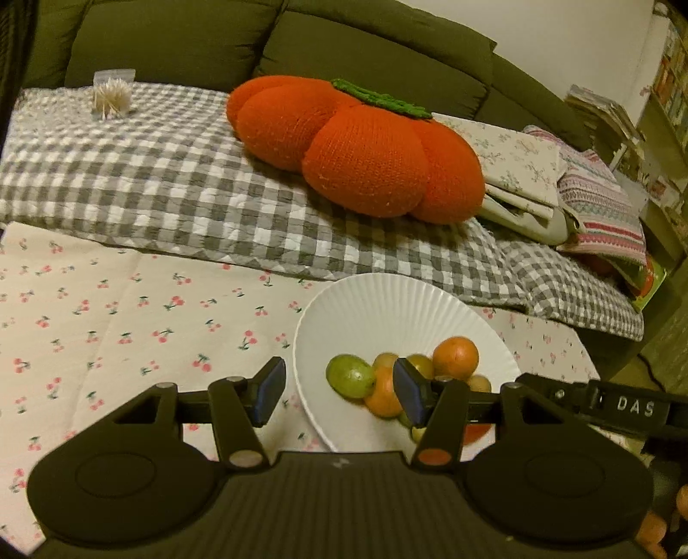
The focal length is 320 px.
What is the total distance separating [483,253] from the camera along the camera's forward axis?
0.42m

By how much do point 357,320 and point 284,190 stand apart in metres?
0.16

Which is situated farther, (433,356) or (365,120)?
(365,120)

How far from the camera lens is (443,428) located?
0.07 m

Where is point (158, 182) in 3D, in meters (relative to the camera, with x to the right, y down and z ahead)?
(-0.182, -0.107, 0.272)

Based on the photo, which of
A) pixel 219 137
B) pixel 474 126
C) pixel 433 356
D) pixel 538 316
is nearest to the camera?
pixel 433 356

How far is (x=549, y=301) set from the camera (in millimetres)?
420

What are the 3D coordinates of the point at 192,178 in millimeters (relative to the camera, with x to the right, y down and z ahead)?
(-149, -113, 287)

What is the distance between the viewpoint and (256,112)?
0.29 metres

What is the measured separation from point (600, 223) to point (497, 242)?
25.9 cm

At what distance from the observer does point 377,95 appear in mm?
375

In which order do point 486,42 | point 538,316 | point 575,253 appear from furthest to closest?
point 486,42, point 575,253, point 538,316

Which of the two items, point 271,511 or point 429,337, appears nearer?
point 271,511

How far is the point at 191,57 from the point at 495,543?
0.87 meters

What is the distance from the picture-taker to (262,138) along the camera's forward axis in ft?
0.96

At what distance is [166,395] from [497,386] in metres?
0.27

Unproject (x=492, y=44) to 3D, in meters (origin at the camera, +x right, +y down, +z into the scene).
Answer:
(0.461, -0.740, 0.675)

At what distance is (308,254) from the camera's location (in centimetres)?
31.3

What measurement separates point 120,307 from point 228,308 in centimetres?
9.7

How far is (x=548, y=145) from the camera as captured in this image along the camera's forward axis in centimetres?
53.6

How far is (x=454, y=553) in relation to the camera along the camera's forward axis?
0.04 meters

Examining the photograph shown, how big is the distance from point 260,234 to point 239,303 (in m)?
0.07
